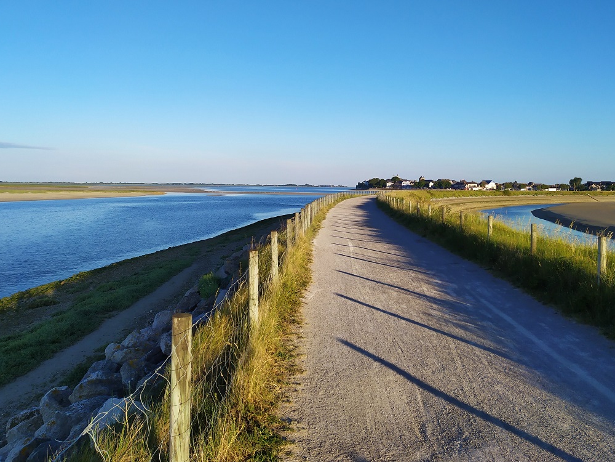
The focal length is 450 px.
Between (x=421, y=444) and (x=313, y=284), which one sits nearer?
(x=421, y=444)

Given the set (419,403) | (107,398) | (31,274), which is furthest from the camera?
(31,274)

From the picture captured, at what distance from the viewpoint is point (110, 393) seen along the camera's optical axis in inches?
267

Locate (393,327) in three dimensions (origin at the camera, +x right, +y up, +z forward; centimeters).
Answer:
(137, -153, 718)

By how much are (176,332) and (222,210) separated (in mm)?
67563

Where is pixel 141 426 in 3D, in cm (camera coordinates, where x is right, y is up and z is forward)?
(-134, -158, 365)

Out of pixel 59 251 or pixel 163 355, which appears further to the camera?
pixel 59 251

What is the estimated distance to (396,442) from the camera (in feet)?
12.9

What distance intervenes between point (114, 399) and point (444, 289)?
6.85m

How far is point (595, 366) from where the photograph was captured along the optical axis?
5493 millimetres

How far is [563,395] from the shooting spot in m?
4.80

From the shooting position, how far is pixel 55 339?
36.6 feet

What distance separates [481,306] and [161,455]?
647 cm

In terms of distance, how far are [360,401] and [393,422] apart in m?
0.51

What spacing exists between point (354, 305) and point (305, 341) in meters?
2.20

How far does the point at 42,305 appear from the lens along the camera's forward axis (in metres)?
14.7

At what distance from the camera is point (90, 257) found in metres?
25.8

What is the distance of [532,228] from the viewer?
10.5 meters

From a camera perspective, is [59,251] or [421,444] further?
[59,251]

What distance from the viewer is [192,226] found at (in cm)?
4358

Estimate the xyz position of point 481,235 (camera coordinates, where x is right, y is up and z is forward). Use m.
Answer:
(5.51, -0.13, 14.34)

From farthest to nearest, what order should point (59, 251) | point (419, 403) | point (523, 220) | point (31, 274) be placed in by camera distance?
point (523, 220) > point (59, 251) > point (31, 274) > point (419, 403)

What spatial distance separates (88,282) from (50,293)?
5.52 feet
